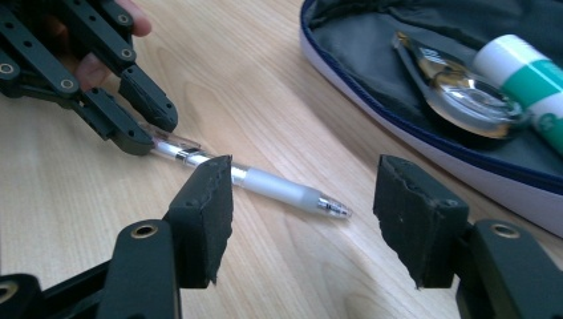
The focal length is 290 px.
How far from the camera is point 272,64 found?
8.47 inches

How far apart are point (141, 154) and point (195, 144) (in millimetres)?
31

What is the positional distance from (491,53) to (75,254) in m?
0.24

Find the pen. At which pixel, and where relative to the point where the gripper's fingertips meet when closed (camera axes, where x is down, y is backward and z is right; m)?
(278, 188), offset (0.008, -0.031, -0.010)

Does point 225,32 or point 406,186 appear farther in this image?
point 225,32

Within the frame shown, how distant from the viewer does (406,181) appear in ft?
0.27

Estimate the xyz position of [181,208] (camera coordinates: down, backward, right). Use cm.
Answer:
(1.1, -6.7, -2.3)

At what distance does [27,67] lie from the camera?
137mm

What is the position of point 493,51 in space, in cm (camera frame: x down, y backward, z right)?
(-6.1, -16.3, 12.1)

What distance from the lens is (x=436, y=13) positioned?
215 mm

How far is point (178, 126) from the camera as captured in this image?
184 mm

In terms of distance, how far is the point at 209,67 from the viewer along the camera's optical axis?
0.22 metres

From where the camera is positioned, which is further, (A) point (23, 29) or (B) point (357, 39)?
(B) point (357, 39)

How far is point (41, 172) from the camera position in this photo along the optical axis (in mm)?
171

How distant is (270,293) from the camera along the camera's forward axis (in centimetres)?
12.0

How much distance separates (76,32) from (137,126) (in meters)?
0.07

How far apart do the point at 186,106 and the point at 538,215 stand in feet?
0.64

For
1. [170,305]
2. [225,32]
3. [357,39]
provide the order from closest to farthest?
[170,305] < [357,39] < [225,32]
